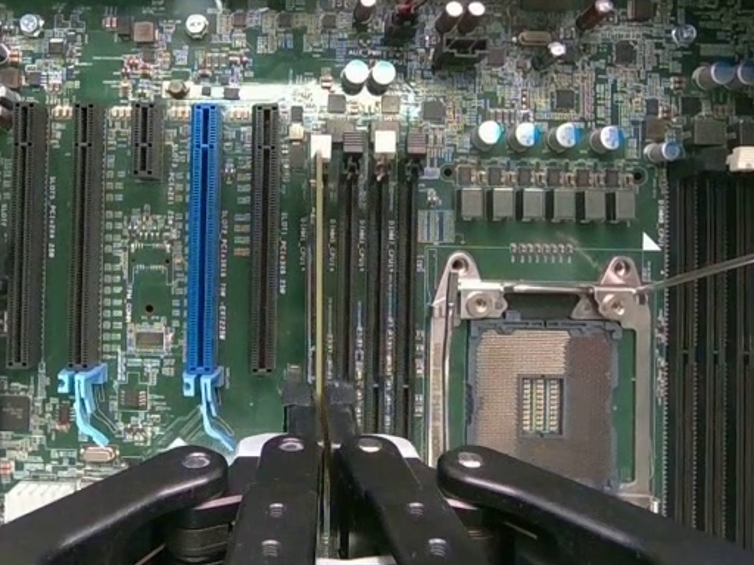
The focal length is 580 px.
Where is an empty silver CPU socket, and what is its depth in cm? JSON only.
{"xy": [545, 381], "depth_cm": 19.8}
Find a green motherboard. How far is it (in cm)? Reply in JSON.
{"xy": [117, 56], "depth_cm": 20.4}
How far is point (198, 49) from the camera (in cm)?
20.4
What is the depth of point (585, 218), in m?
0.195
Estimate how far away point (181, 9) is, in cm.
20.4
